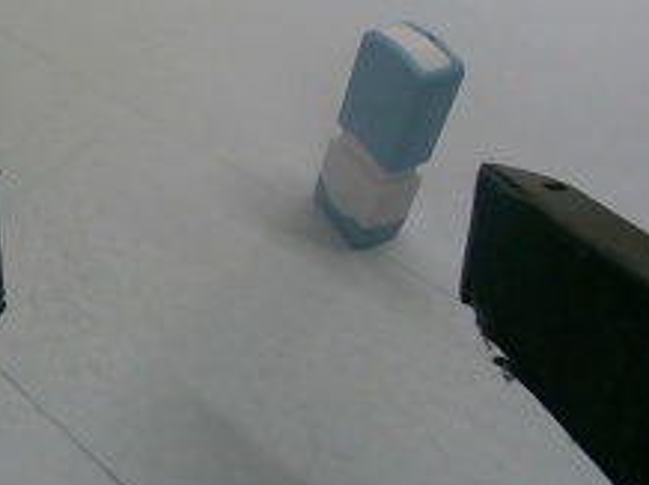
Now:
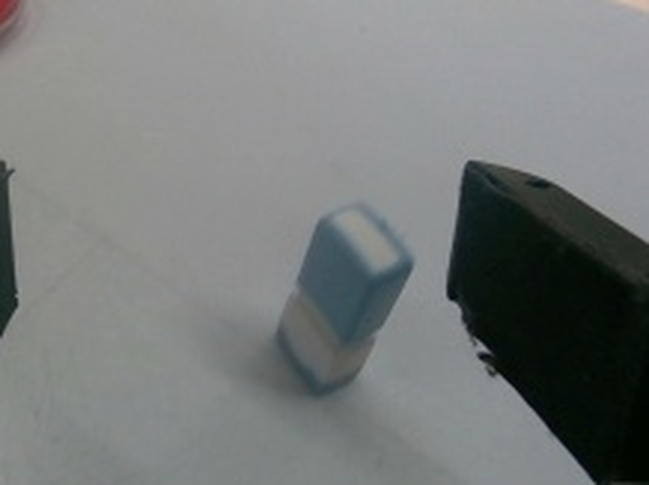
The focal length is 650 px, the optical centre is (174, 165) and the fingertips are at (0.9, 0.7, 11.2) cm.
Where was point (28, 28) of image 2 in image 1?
out of view
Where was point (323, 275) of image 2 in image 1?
[365, 99]
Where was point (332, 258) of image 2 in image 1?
[376, 69]
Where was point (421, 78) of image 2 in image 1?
out of view
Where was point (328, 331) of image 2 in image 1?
[371, 164]
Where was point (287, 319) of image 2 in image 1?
[326, 170]
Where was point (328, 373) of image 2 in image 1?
[371, 218]
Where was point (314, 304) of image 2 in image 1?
[355, 140]
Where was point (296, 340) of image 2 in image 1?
[335, 190]
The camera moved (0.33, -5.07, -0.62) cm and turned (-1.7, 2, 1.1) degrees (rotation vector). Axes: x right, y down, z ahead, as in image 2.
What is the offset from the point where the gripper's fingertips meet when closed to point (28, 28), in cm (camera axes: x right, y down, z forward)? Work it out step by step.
Same point in image 1: out of view, so can't triangulate
Depth by eye ≈ 30.9 cm
Right of the camera = (x − centre x) × depth / focal length = (28 − 174) × 30.9 / 650 = -6.9 cm
Down from the camera = (y − centre y) × depth / focal length = (28 − 165) × 30.9 / 650 = -6.5 cm
From the fingertips = (right, down, depth) − fingertips = (-6.9, -6.5, 30.9) − (0.9, 0.7, 11.2) = (-7.8, -7.2, 19.7) cm
Between the fingers? no
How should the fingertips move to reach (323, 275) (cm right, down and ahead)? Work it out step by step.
Same point in image 1: (365, 99)
Lens distortion: small
Corrected for the turn = (365, 99) rotated by (1.7, -2, -1.1) degrees = (340, 77)
Shift in y = 77 − 275 = -198 px
Pixels from centre = 77 − 165 = -88 px
Depth = (focal length × move down − pixels from centre × move ahead) / shift = (650 × (-5.07) − (-88) × (-0.62)) / (-198) = (-3295.5 − 54.56) / (-198) = -3350.06 / (-198) = 16.9 cm
Right of the camera = (x − centre x) × depth / focal length = (323 − 174) × 16.9 / 650 = 3.9 cm
Down from the camera = (y − centre y) × depth / focal length = (275 − 165) × 16.9 / 650 = 2.9 cm
From the fingertips = (right, down, depth) − fingertips = (3.9, 2.9, 16.9) − (0.9, 0.7, 11.2) = (3.0, 2.2, 5.7) cm
Between the fingers? no
